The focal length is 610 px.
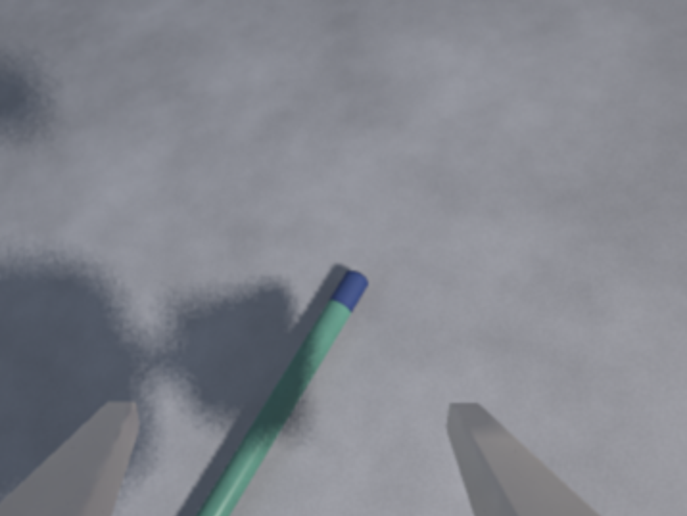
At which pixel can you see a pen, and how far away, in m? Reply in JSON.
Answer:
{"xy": [248, 459], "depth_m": 0.196}

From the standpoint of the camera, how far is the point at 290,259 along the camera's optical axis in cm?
24.6

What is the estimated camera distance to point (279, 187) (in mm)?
266

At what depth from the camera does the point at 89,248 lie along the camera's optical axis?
0.860 ft

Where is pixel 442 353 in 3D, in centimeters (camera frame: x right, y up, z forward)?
(3.4, -3.4, 21.8)

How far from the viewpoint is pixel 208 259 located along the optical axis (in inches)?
9.87

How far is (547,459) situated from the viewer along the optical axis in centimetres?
19.6

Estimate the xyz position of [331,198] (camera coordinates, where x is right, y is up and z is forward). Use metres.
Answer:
(-0.006, 0.025, 0.259)

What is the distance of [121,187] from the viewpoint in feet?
0.912

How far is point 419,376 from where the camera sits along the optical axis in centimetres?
21.4

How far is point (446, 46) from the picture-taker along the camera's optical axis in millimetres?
295
